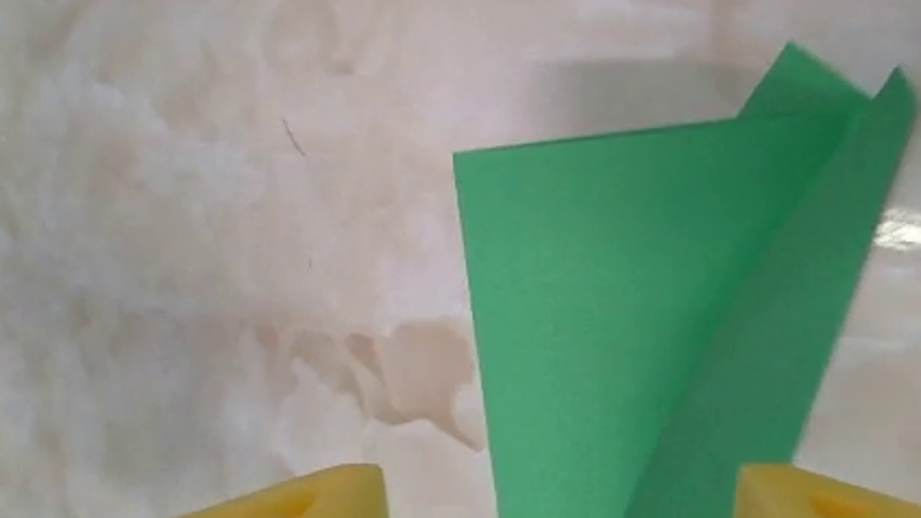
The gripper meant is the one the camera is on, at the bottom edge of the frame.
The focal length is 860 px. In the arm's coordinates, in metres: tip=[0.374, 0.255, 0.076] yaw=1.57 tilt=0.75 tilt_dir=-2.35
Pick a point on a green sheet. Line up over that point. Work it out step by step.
Green sheet: pixel (667, 270)
Going straight down, the gripper lands at: (771, 397)
Offset right in the image ~ -0.014 m
Offset up in the image ~ 0.022 m
Image right, in the arm's axes = (cos(yaw), sin(yaw)) = (cos(1.57), sin(1.57)) = (0.001, 1.000)
Image up, in the arm's axes = (-sin(yaw), cos(yaw)) = (-1.000, 0.001)
Move = offset right * image right + offset up * image up = -0.014 * (0.001, 1.000) + 0.022 * (-1.000, 0.001) = (-0.022, -0.014) m
New position = tip + move = (0.374, 0.255) + (-0.022, -0.014) = (0.352, 0.241) m
Distance to move = sqrt((-0.022)**2 + (-0.014)**2) = 0.026 m
Lined up already (within 0.02 m)? 0.026 >= 0.02, so no
